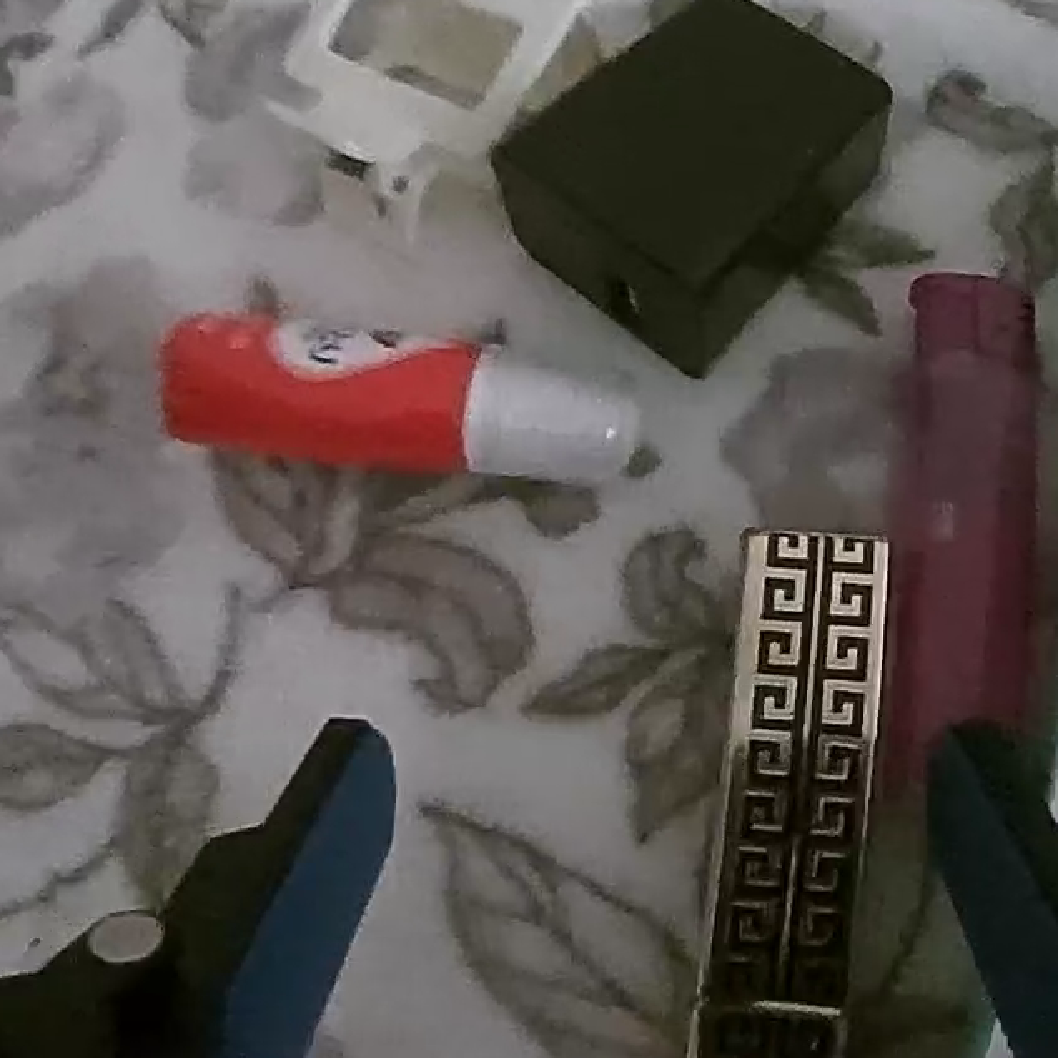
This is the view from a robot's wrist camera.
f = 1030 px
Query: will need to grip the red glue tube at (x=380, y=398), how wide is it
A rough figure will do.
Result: 2 cm
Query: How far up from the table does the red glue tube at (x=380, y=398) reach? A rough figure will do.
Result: 2 cm
